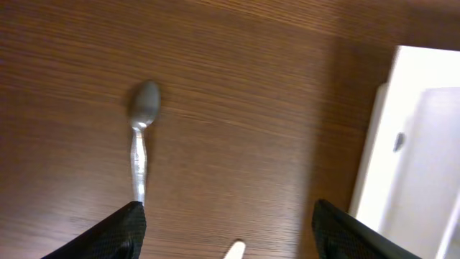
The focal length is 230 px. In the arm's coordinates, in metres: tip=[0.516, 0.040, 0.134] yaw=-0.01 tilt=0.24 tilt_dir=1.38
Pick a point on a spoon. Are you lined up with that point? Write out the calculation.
Spoon: pixel (146, 103)
Going straight down, the gripper lands at: (223, 133)
Gap right in the picture ≈ -0.070 m
Gap up in the picture ≈ 0.030 m
Picture right, in the arm's axes = (cos(yaw), sin(yaw)) = (cos(-0.01), sin(-0.01)) = (1.000, -0.010)
Picture up, in the arm's axes = (-sin(yaw), cos(yaw)) = (0.010, 1.000)
Move = gap right × picture right + gap up × picture up = -0.070 × (1.000, -0.010) + 0.030 × (0.010, 1.000) = (-0.070, 0.031) m
New position = tip + move = (0.516, 0.040) + (-0.070, 0.031) = (0.446, 0.071) m
Distance to move = √((-0.070)² + 0.031²) = 0.077 m
Lined up (within 0.02 m)? 0.077 ≥ 0.02, so no
